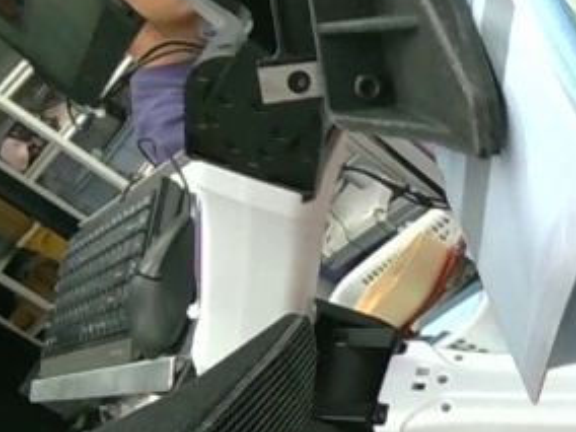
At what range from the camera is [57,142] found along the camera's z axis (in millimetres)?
4305

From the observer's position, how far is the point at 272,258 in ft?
1.379

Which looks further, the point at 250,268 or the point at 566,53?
the point at 250,268

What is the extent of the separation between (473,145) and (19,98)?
441.3cm

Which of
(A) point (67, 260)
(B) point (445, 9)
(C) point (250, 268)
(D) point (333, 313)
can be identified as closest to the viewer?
(B) point (445, 9)

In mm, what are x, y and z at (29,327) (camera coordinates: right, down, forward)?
(-1294, 580, 4920)

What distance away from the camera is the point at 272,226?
40.1 centimetres

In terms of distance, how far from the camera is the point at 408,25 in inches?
7.04

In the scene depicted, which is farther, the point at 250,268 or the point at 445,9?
the point at 250,268

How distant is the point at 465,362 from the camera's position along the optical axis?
499 millimetres

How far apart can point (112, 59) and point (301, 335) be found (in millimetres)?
572

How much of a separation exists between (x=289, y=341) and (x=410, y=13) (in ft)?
0.255

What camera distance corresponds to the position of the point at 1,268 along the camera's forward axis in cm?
454.4

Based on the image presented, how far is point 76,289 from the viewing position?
0.860 metres

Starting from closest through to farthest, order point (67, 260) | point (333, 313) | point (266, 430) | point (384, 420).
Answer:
point (266, 430) < point (384, 420) < point (333, 313) < point (67, 260)

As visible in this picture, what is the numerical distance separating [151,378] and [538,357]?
0.480m

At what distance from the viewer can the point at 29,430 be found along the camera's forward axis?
440.0 cm

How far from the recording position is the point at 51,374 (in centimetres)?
88.2

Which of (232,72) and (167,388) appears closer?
(232,72)

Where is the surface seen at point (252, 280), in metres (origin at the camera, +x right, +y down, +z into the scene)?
(-0.015, 0.031, 0.435)

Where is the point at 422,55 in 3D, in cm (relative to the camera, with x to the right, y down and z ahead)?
(2.8, -3.3, 17.6)

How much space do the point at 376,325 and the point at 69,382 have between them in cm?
37.9

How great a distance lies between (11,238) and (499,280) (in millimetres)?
4602
